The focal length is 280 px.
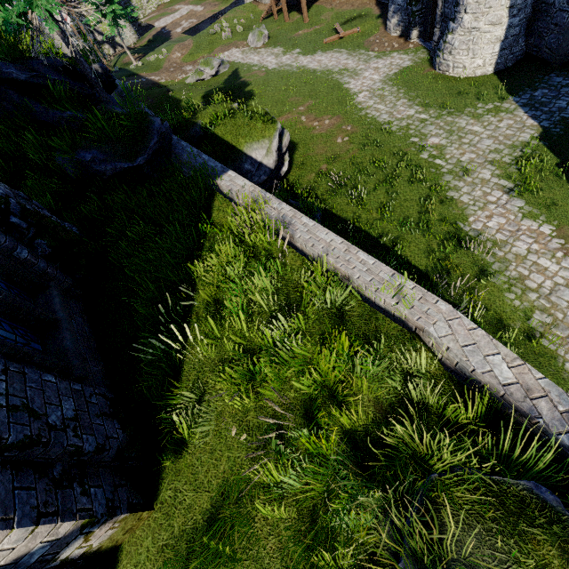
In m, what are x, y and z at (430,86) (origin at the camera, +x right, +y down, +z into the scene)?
(8.29, -11.21, 16.12)

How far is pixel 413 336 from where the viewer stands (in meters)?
3.93

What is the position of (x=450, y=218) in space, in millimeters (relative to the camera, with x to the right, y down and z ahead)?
(6306, -2519, 10820)

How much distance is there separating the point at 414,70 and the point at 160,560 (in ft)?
77.8

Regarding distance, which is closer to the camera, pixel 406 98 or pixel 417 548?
pixel 417 548

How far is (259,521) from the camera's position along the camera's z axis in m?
3.18

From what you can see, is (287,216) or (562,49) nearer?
(287,216)

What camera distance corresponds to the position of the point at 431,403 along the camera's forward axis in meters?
3.59

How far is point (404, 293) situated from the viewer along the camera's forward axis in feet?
14.1

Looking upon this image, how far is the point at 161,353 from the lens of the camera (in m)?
4.70

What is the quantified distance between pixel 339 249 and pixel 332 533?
3895mm

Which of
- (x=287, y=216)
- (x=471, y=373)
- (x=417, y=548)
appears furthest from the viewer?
(x=287, y=216)

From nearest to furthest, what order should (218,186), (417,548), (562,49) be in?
(417,548) < (218,186) < (562,49)

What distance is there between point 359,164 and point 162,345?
12.6m

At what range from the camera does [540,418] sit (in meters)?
3.09

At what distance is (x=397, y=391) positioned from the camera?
3506 millimetres

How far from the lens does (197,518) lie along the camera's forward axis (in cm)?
334

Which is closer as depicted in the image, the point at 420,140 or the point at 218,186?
the point at 218,186

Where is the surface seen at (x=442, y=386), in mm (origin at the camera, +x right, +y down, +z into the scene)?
(2075, 1338, 3740)

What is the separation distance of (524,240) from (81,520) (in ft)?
41.4

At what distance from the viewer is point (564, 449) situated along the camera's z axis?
301 centimetres

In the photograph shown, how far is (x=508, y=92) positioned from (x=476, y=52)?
2.94 m

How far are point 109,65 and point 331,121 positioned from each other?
33502 millimetres
